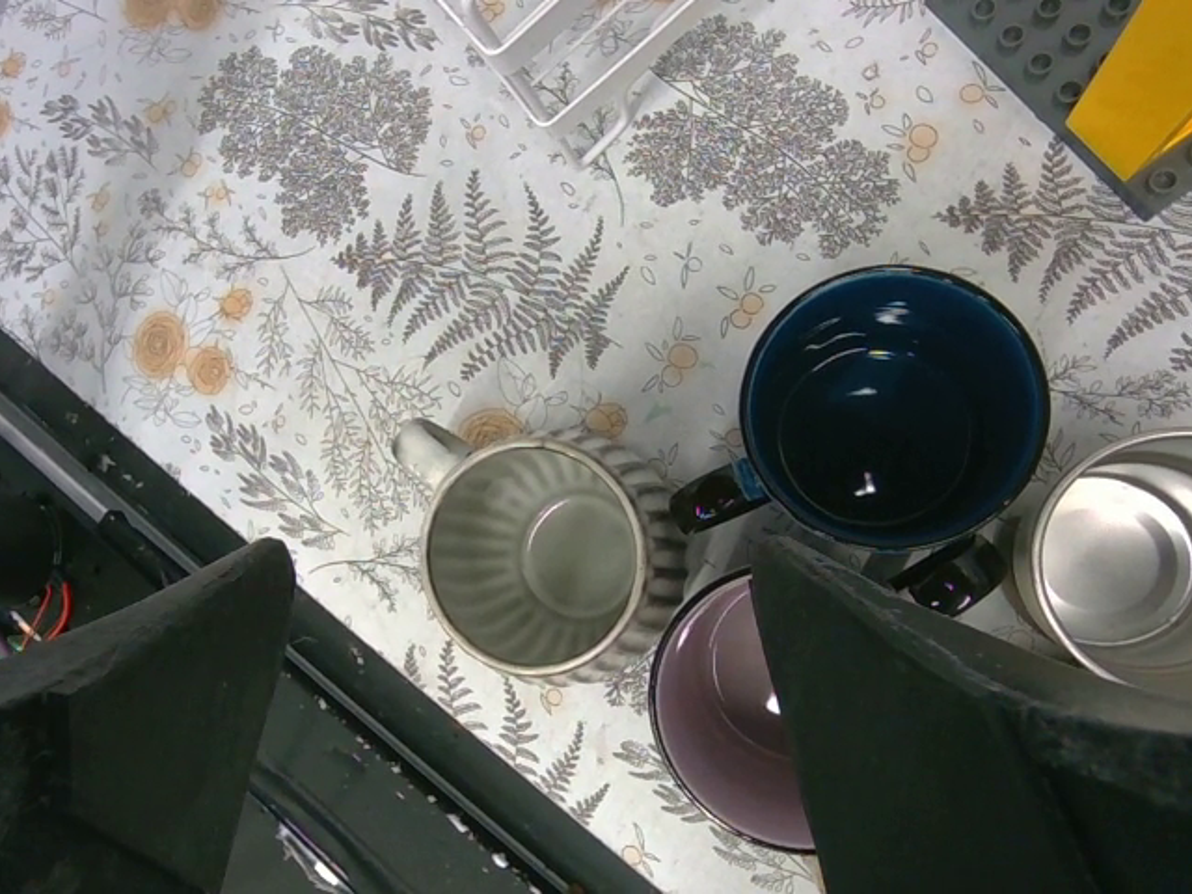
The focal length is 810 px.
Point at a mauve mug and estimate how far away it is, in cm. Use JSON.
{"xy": [723, 716], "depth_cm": 29.8}
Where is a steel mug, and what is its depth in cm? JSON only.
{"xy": [1151, 561], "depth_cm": 29.1}
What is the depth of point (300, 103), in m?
0.442
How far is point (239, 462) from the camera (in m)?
0.432
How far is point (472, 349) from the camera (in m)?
0.392
